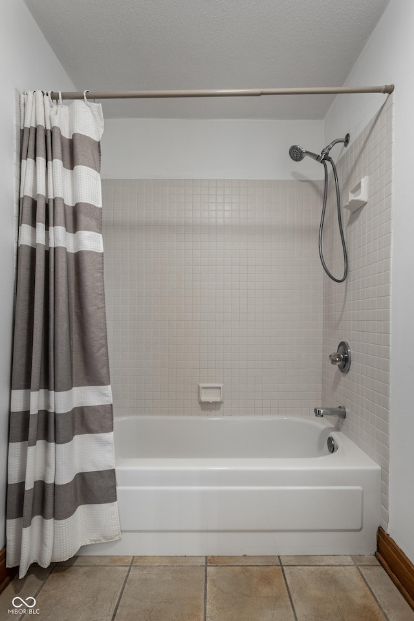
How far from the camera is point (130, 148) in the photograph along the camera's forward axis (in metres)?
2.53

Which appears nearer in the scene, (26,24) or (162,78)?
(26,24)

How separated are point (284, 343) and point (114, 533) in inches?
59.0

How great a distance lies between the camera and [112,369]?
2.53 m

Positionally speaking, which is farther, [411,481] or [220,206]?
[220,206]

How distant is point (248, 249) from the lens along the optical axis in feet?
8.27

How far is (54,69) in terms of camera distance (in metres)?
1.95

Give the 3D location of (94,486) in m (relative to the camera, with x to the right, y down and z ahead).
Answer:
(-0.48, 0.75, 1.61)

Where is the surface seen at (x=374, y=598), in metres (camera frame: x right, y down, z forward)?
(0.63, 1.09, 1.41)

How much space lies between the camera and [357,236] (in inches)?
78.4

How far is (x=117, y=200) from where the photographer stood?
2533 mm

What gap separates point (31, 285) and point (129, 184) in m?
1.22

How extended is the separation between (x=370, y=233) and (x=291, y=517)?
137cm

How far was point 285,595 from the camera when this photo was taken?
143 cm

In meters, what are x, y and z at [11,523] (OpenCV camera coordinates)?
(-0.78, 0.85, 1.49)

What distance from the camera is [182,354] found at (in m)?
2.52

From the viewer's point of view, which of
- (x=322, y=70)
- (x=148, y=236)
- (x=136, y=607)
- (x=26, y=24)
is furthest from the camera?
(x=148, y=236)

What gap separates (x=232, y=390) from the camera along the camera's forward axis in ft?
8.25

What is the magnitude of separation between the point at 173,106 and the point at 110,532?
2365mm

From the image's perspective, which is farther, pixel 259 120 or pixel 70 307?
pixel 259 120

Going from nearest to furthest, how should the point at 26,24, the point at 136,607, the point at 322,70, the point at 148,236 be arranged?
the point at 136,607
the point at 26,24
the point at 322,70
the point at 148,236

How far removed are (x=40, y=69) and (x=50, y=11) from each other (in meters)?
0.24

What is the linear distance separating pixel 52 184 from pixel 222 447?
183 cm
